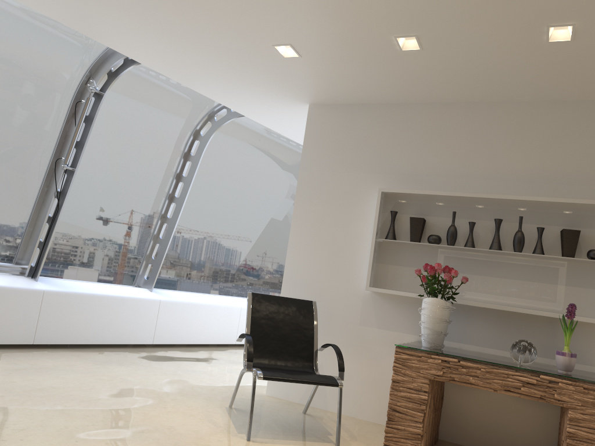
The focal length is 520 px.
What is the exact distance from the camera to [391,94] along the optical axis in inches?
184

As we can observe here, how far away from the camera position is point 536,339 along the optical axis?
13.3 feet

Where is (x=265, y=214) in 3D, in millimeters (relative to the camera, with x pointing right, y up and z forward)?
(-526, 137, 8404)

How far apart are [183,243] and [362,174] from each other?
11.2 ft

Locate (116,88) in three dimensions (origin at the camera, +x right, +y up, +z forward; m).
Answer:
(-2.05, 1.52, 5.83)

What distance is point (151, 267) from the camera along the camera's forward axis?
7.09m

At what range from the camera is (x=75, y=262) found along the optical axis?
20.5 ft

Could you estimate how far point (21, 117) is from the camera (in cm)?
528

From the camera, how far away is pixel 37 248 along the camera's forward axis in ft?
18.9

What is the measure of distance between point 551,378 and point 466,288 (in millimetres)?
1031

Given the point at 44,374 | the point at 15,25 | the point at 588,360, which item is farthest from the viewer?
the point at 15,25

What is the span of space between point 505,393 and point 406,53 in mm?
2507

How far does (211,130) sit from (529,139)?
3.89m

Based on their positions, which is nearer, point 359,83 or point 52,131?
point 359,83

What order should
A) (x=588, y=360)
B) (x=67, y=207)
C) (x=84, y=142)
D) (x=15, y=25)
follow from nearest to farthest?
1. (x=588, y=360)
2. (x=15, y=25)
3. (x=84, y=142)
4. (x=67, y=207)

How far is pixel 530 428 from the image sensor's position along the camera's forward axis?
157 inches

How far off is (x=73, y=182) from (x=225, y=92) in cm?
212

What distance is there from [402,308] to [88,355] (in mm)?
3423

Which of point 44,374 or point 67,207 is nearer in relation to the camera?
point 44,374

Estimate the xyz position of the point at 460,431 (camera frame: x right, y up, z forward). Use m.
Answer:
(1.32, -1.69, 4.17)

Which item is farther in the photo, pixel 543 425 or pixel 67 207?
pixel 67 207

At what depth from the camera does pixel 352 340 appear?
15.3ft

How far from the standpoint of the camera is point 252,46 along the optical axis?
413cm
